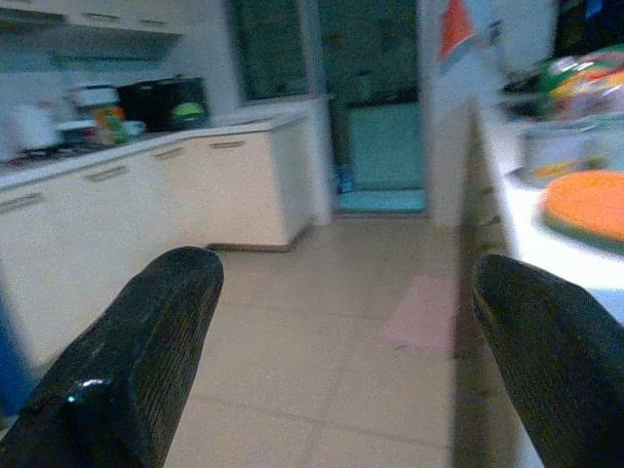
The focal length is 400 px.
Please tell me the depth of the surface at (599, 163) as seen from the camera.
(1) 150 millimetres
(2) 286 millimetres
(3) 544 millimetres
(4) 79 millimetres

3

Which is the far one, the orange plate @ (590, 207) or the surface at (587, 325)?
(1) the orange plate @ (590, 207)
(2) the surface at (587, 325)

1

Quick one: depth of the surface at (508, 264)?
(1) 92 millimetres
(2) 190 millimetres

1

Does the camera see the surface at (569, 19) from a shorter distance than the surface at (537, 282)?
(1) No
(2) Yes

1

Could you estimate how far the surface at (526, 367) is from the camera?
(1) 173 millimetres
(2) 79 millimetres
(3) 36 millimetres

2

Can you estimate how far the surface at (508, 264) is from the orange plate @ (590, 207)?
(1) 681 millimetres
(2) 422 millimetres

2

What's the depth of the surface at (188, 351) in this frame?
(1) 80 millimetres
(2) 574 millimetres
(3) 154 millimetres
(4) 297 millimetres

1

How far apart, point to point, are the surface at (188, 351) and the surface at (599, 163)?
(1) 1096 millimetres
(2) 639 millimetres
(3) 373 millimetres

2

